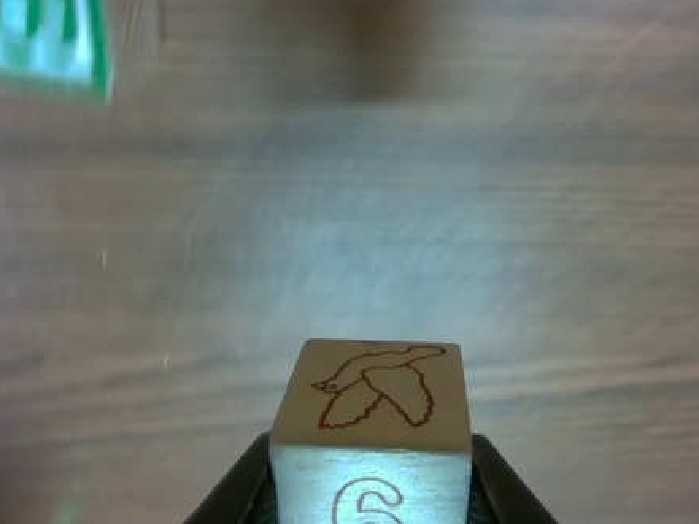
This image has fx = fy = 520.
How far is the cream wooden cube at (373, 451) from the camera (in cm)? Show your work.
Physical size ≈ 2.9 cm
Opposite edges: (270, 451), (471, 451)
Size in the image = 471 − 270 = 201 px
Depth = focal length × physical size / size in the image = 520 × 2.9 / 201 = 7.5 cm
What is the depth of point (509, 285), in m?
0.18
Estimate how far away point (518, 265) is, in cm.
17.4
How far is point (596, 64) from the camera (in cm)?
13.5
